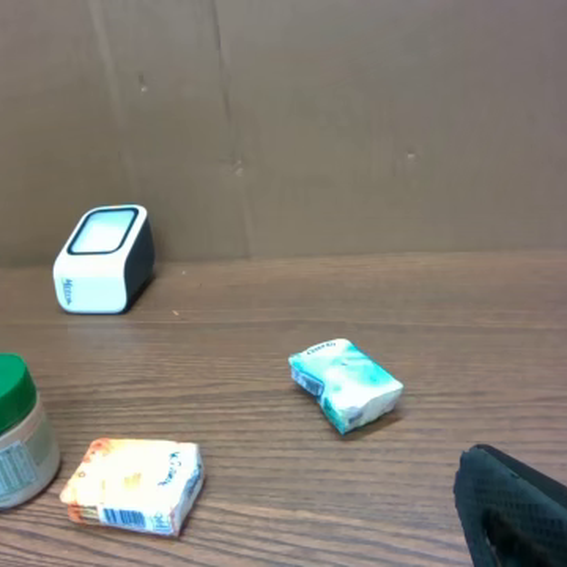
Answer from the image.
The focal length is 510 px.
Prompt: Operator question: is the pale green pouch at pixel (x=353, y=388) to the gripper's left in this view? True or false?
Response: False

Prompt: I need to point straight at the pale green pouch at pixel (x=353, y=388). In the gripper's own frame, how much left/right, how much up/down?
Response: 9.3 cm to the right; 13.8 cm down.

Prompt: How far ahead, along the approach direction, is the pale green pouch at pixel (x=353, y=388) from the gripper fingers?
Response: 21.3 cm.

